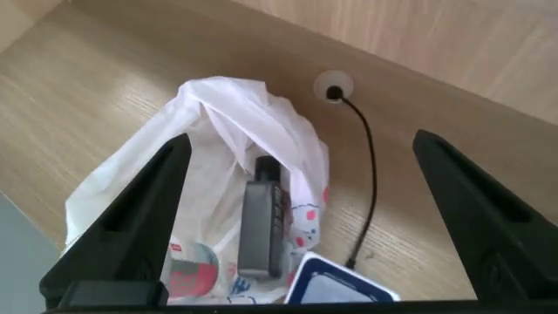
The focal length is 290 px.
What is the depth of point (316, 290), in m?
0.282
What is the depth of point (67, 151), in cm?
44.6
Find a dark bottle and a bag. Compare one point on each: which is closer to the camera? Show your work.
Dark bottle: pixel (260, 249), depth ≈ 28.6 cm
Bag: pixel (242, 125), depth ≈ 31.7 cm
Depths: 28.6 < 31.7
Closer: dark bottle
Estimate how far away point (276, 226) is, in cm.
30.4
